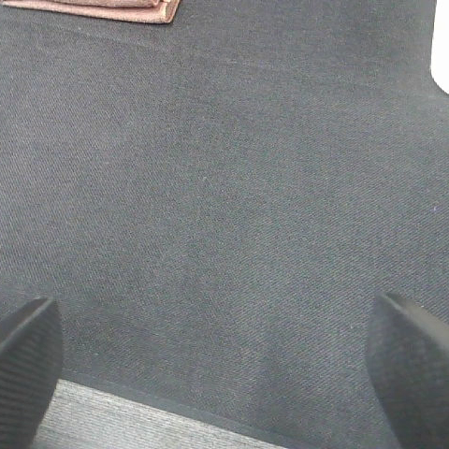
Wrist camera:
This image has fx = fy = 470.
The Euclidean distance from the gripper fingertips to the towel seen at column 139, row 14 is 37.4 cm.
